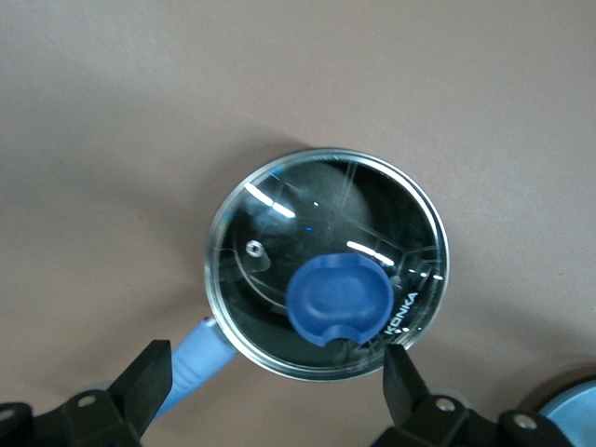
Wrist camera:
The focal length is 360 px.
[request] At what distance from the camera does pixel (151, 345) appear?
[reply] 5.6 in
[request] What is the true 3D distance from pixel (261, 171) to pixel (346, 155)?
[reply] 2.3 in
[request] quick q: pixel (512, 159) under 20 in from the cam? (Y/N)
[reply] Y
[request] Could you estimate how far pixel (218, 98) is from the camera?
[reply] 11.9 in
[request] From this vantage point, how far off is pixel (532, 168)?
[reply] 12.9 in
